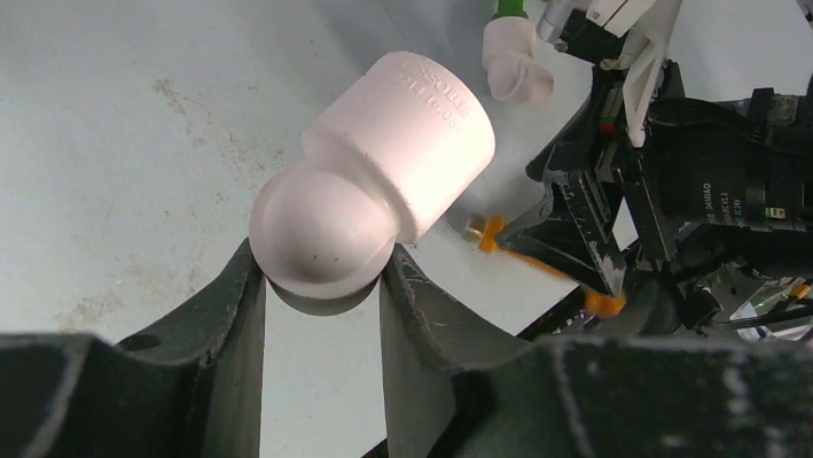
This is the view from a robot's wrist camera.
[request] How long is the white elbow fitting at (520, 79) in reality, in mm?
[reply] 67 mm.
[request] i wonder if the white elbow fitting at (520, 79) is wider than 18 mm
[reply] Yes.
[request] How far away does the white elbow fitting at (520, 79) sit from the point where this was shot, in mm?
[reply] 347 mm.
